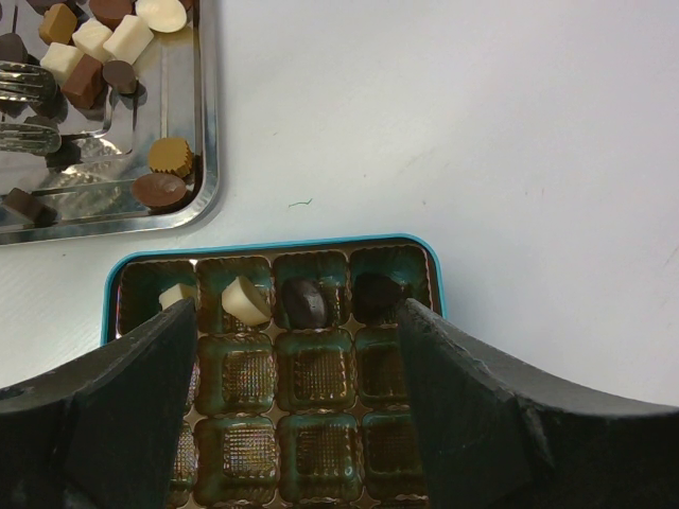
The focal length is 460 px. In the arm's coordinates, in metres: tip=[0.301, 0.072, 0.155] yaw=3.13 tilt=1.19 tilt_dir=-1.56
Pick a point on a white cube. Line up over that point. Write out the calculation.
White cube: at (128, 41)
Where the gripper would land: (309, 349)
Error right in the image ≈ -0.137 m
Error up in the image ≈ 0.231 m
Image right, in the arm's axes = (cos(yaw), sin(yaw)) = (cos(3.13), sin(3.13)) = (-1.000, 0.012)
Image up, in the arm's axes = (-sin(yaw), cos(yaw)) = (-0.012, -1.000)
Move = error right * image right + error up * image up = -0.137 * (-1.000, 0.012) + 0.231 * (-0.012, -1.000) = (0.134, -0.233) m
Goal = tip + move = (0.301, 0.072) + (0.134, -0.233) = (0.435, -0.161) m
Distance to move = sqrt(0.134^2 + (-0.233)^2) = 0.269 m
Already lined up (within 0.02 m)? 0.269 >= 0.02, so no
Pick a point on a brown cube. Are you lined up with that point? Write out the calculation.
Brown cube: at (82, 87)
Where the gripper would land: (309, 349)
Error right in the image ≈ -0.166 m
Error up in the image ≈ 0.189 m
Image right, in the arm's axes = (cos(yaw), sin(yaw)) = (cos(3.13), sin(3.13)) = (-1.000, 0.012)
Image up, in the arm's axes = (-sin(yaw), cos(yaw)) = (-0.012, -1.000)
Move = error right * image right + error up * image up = -0.166 * (-1.000, 0.012) + 0.189 * (-0.012, -1.000) = (0.164, -0.191) m
Goal = tip + move = (0.301, 0.072) + (0.164, -0.191) = (0.465, -0.119) m
Distance to move = sqrt(0.164^2 + (-0.191)^2) = 0.252 m
Lined up (within 0.02 m)? 0.252 >= 0.02, so no
